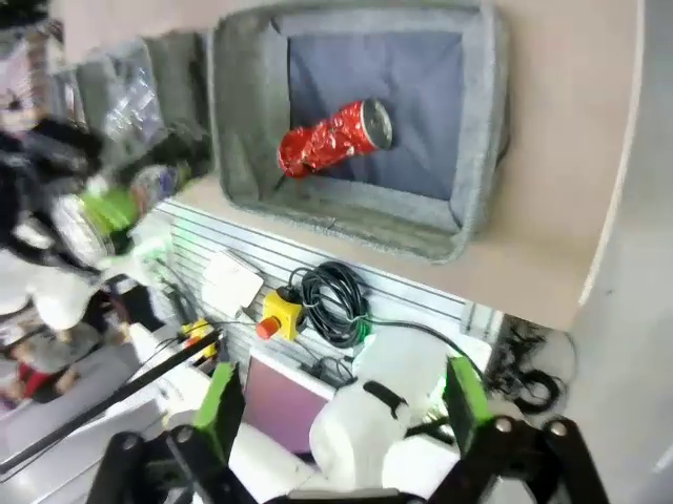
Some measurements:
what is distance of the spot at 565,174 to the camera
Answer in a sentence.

From the viewpoint of this photo, the spot at 565,174 is 28.4 cm away.

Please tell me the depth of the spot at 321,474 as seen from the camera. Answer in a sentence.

From the look of it, the spot at 321,474 is 39.7 cm from the camera.

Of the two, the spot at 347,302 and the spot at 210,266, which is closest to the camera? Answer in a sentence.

In the depth comparison of the spot at 347,302 and the spot at 210,266, the closer one is the spot at 347,302.

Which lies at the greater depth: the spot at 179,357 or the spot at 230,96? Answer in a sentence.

As for the spot at 179,357 and the spot at 230,96, the farther away is the spot at 179,357.

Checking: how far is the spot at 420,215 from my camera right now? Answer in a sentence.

The image puts the spot at 420,215 at a depth of 37.0 cm.

